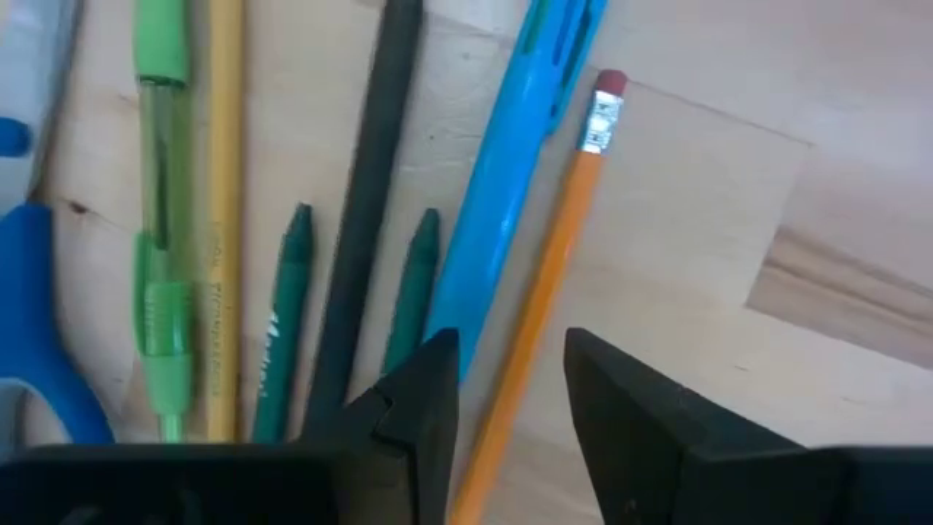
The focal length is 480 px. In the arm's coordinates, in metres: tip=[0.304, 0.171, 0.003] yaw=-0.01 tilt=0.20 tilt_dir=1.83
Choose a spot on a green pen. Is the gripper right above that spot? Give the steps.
Green pen: pixel (164, 289)
Spot straight below the gripper: (511, 327)
Offset right in the image: about -0.091 m
Offset up in the image: about 0.010 m
Image right, in the arm's axes = (cos(yaw), sin(yaw)) = (cos(-0.01), sin(-0.01)) = (1.000, -0.010)
Image up, in the arm's axes = (-sin(yaw), cos(yaw)) = (0.010, 1.000)
Move = offset right * image right + offset up * image up = -0.091 * (1.000, -0.010) + 0.010 * (0.010, 1.000) = (-0.091, 0.011) m
Goal = tip + move = (0.304, 0.171) + (-0.091, 0.011) = (0.213, 0.182) m
Distance to move = sqrt((-0.091)^2 + 0.011^2) = 0.092 m
Lined up (within 0.02 m)? 0.092 >= 0.02, so no
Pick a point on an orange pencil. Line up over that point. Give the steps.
Orange pencil: pixel (569, 219)
Spot straight below the gripper: (511, 327)
Offset right in the image: about 0.014 m
Offset up in the image: about 0.028 m
Image right, in the arm's axes = (cos(yaw), sin(yaw)) = (cos(-0.01), sin(-0.01)) = (1.000, -0.010)
Image up, in the arm's axes = (-sin(yaw), cos(yaw)) = (0.010, 1.000)
Move = offset right * image right + offset up * image up = 0.014 * (1.000, -0.010) + 0.028 * (0.010, 1.000) = (0.014, 0.028) m
Goal = tip + move = (0.304, 0.171) + (0.014, 0.028) = (0.318, 0.199) m
Distance to move = sqrt(0.014^2 + 0.028^2) = 0.031 m
Lined up before the move (within 0.02 m)? 0.031 >= 0.02, so no
